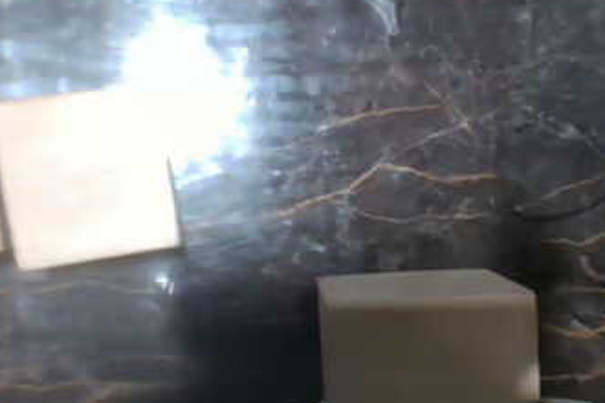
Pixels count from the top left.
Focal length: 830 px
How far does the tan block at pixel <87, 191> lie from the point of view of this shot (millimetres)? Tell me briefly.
The tan block at pixel <87, 191> has a depth from the camera of 239 millimetres.

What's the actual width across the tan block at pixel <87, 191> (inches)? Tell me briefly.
Side to side, the width of the tan block at pixel <87, 191> is about 1.8 inches.

